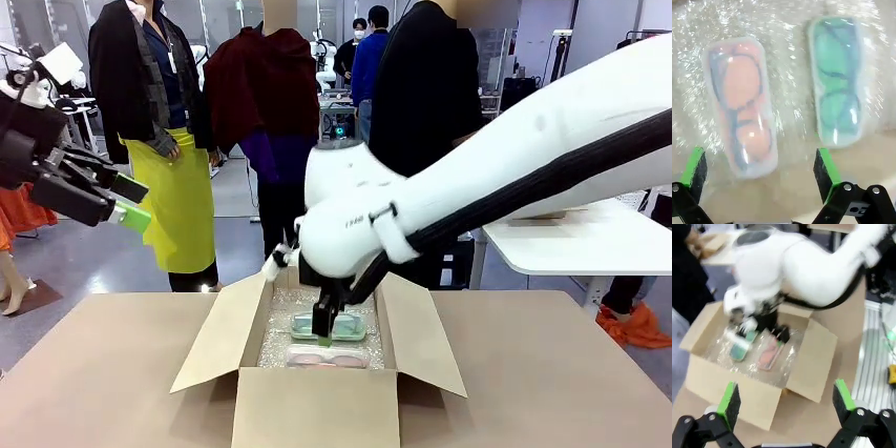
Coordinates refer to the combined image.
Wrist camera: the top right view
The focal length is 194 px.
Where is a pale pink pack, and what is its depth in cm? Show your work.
Location: (740, 105)
Endpoints: (716, 112), (771, 104)
Span in the image = √((771 − 716)² + (112 − 104)²) = 56 px
Real span ≈ 6.6 cm
Depth = focal length × real span / span in the image = 194 × 6.6 / 56 = 22.9 cm
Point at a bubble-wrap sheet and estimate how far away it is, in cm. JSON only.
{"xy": [768, 22], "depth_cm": 19.1}
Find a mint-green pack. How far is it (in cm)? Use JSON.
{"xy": [837, 81], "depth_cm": 20.4}
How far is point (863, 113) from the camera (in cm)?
24.6
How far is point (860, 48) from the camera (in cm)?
19.5
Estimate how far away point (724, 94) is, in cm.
21.4
